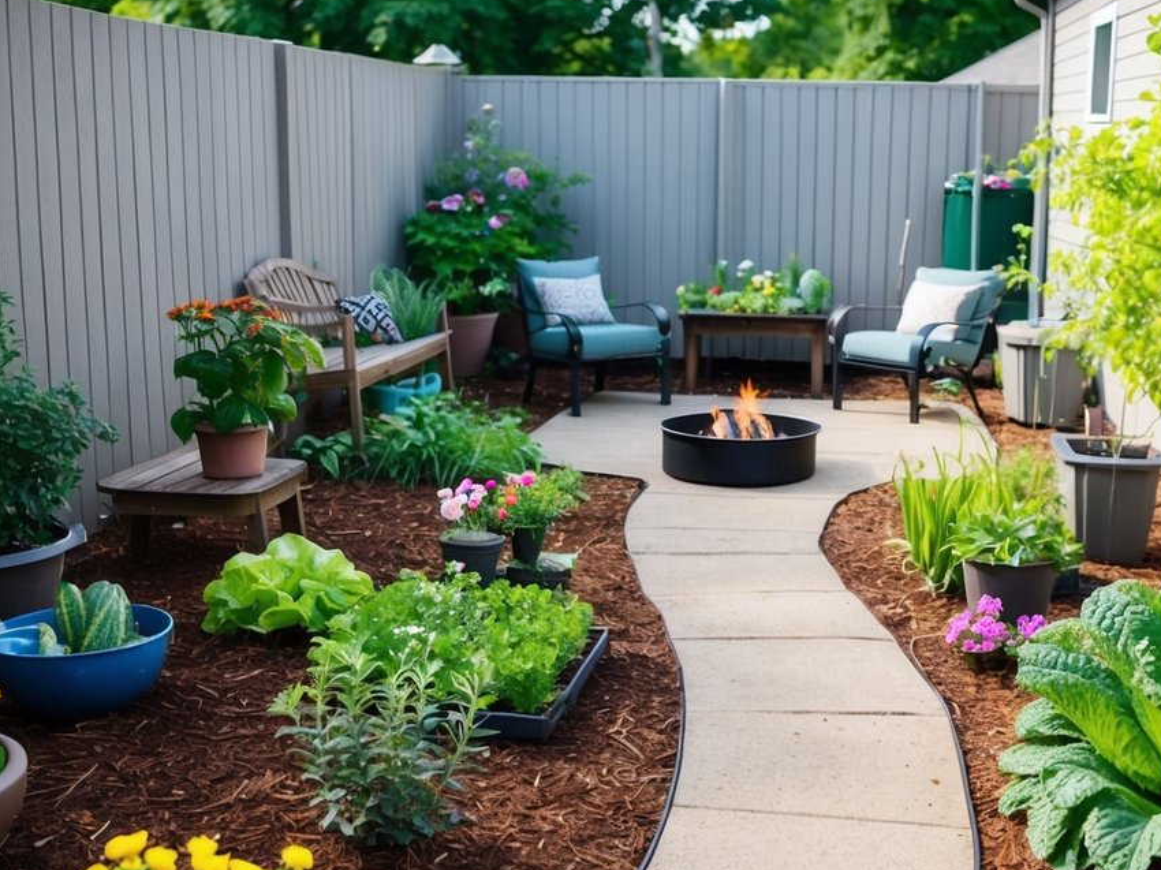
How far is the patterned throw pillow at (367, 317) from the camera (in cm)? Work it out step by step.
Edge pixels: (337, 302), (403, 342)
Actual span ≈ 39.5 cm
Apparent span = √((403 - 337)² + (342 - 302)²) = 77 px
Focal length ≈ 1550 px
Depth = focal length · actual span / apparent span = 1550 · 39.5 / 77 = 795.1 cm
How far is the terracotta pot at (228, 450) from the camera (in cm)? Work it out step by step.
Edge pixels: (198, 449), (268, 449)
Actual span ≈ 24.3 cm
Apparent span = 268 - 198 = 70 px
Depth = focal length · actual span / apparent span = 1550 · 24.3 / 70 = 538.1 cm
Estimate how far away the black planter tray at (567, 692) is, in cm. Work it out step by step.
Edge pixels: (479, 733), (609, 633)
Actual span ≈ 40.5 cm
Apparent span = √((609 - 479)² + (733 - 633)²) = 164 px
Depth = focal length · actual span / apparent span = 1550 · 40.5 / 164 = 382.8 cm
